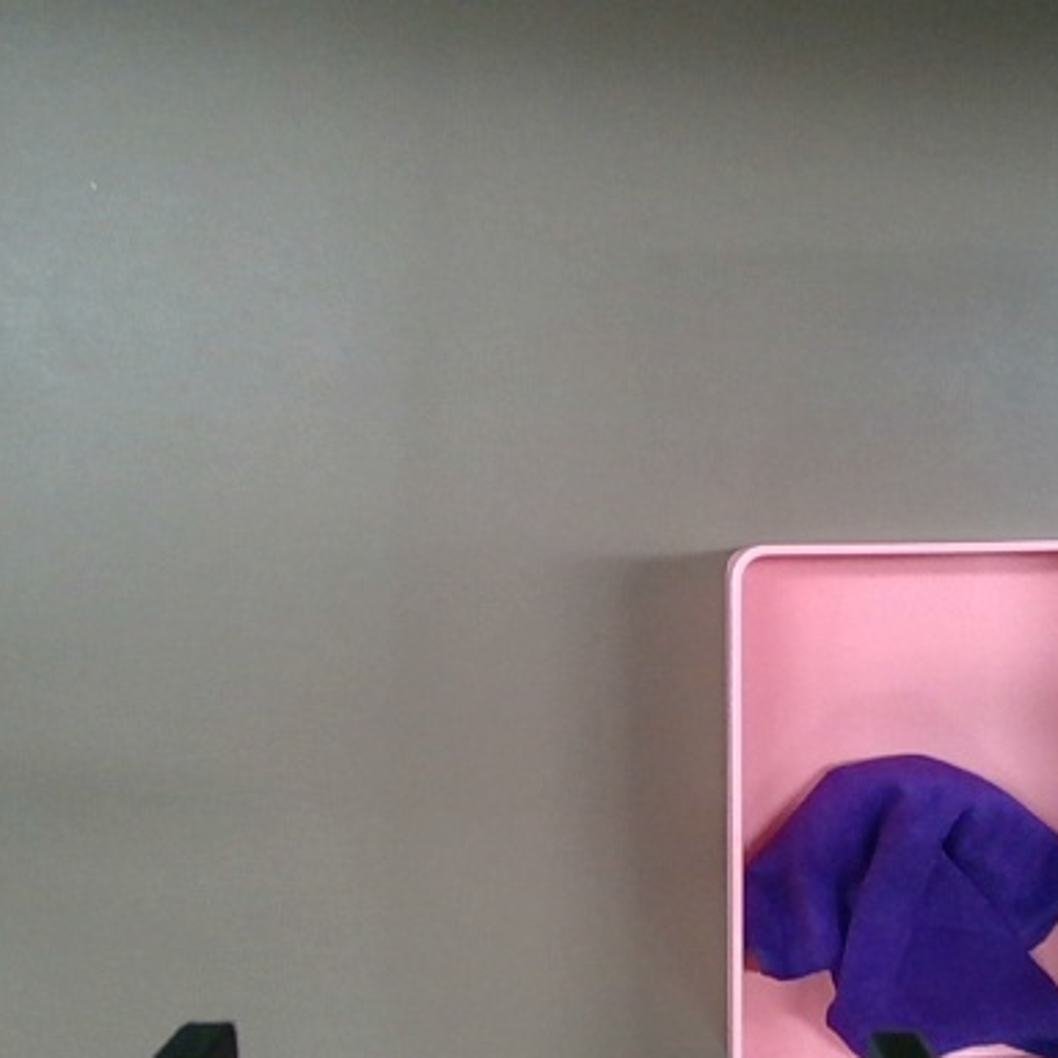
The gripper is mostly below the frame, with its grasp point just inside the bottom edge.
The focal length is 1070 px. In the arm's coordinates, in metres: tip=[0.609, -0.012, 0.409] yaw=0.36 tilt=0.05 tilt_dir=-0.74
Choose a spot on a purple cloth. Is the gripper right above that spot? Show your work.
Purple cloth: pixel (913, 880)
Going straight down, the gripper lands at: (589, 653)
Error right in the image ≈ 0.170 m
Error up in the image ≈ -0.121 m
Image right, in the arm's axes = (cos(yaw), sin(yaw)) = (cos(0.36), sin(0.36)) = (0.936, 0.352)
Image up, in the arm's axes = (-sin(yaw), cos(yaw)) = (-0.352, 0.936)
Move = error right × image right + error up × image up = 0.170 × (0.936, 0.352) + (-0.121) × (-0.352, 0.936) = (0.202, -0.053) m
Target = tip + move = (0.609, -0.012) + (0.202, -0.053) = (0.811, -0.065) m
Length of the move = √(0.202² + (-0.053)²) = 0.209 m
Lined up (within 0.02 m)? 0.209 ≥ 0.02, so no
